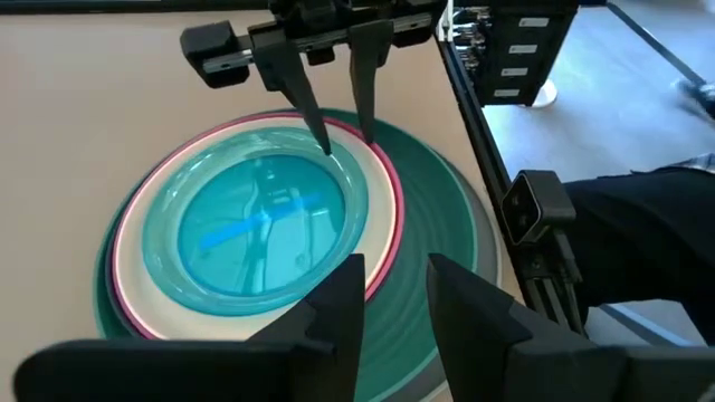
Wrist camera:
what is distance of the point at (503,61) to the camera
63.1 cm.
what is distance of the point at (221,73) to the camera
24.7 cm.
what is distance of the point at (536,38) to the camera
59.9 cm.
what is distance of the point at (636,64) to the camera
210.1 cm.
